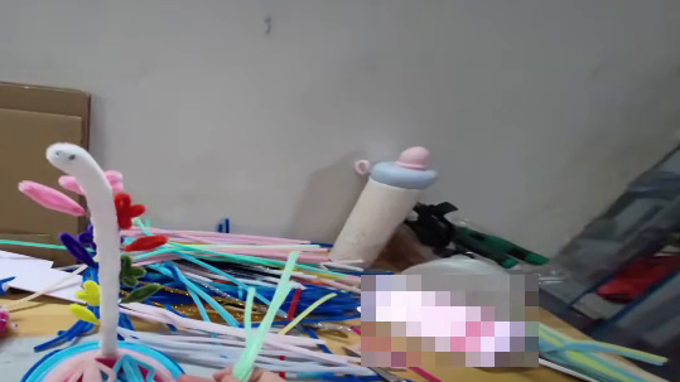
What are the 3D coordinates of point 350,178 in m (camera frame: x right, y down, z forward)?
(0.013, -0.022, 0.704)

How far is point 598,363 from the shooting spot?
0.54m

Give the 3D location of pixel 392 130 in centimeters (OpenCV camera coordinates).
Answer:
(6.2, -10.6, 72.1)

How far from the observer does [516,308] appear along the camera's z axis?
535mm

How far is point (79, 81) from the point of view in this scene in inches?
21.77

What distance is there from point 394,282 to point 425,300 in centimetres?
4.3

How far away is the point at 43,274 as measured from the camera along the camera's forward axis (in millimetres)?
409

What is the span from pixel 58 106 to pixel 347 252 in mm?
494

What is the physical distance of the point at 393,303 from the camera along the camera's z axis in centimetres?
55.6

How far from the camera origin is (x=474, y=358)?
519 millimetres

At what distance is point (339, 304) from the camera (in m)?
0.54

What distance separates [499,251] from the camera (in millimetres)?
669

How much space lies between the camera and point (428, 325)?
542mm

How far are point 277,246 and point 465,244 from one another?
0.26 metres

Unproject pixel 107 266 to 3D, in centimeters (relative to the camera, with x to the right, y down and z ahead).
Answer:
(-16.5, 6.7, 26.6)
